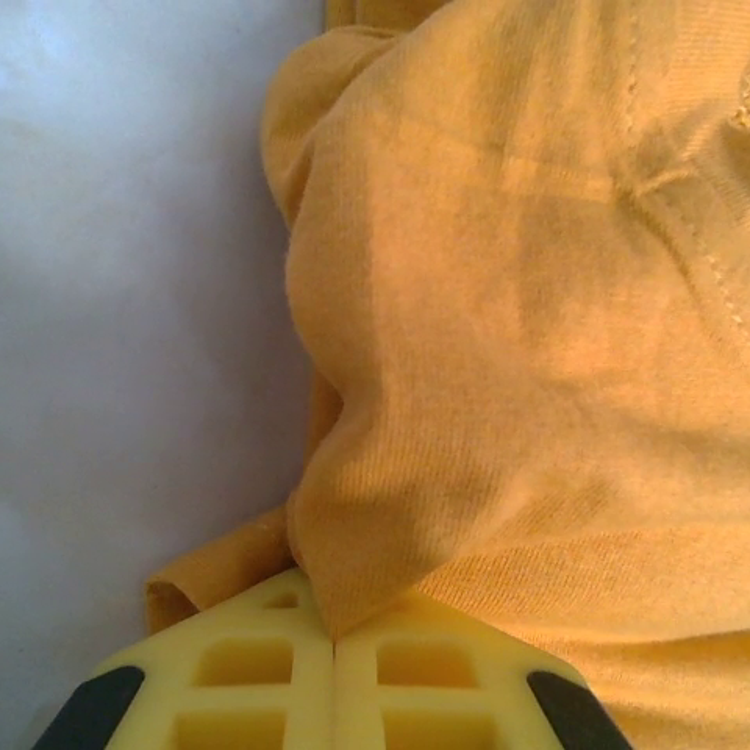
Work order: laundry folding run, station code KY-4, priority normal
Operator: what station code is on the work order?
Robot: The station code is KY-4.
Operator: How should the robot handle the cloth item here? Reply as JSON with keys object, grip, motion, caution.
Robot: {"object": "orange cloth item", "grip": "pinch a fold near the edge", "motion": "lift slowly and smoothly", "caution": "avoid pulling hard on the stitched seams"}
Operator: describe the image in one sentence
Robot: A wrist-camera view of a yellow-orange piece of fabric with stitched seams lying rumpled on a pale surface, with yellow gripper fingers at the bottom edge.
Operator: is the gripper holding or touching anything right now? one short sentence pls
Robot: The closed yellow fingers appear to be pinching a fold at the edge of the orange fabric.
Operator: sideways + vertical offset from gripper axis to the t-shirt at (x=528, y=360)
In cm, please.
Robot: 2.4 cm to the right, 4.1 cm up.
